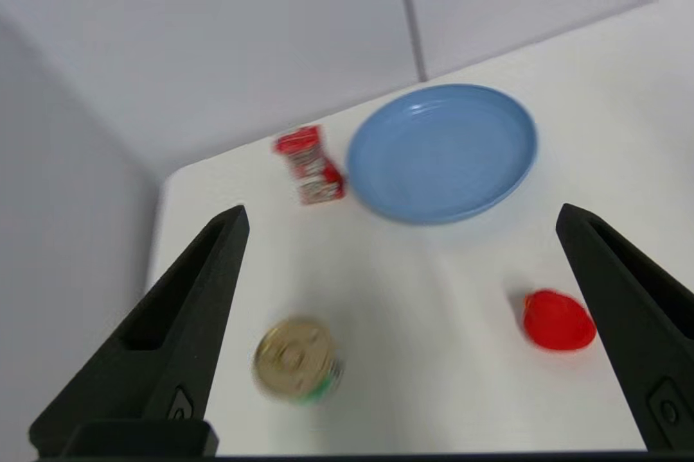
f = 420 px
1. 48 centimetres: is the plate seen at (441, 153) wider than that?
No
2. Estimate how far the milk seen at (310, 164) lies from the plate seen at (441, 153) in the physical scene. (Unit: cm) No need to be exact.
14
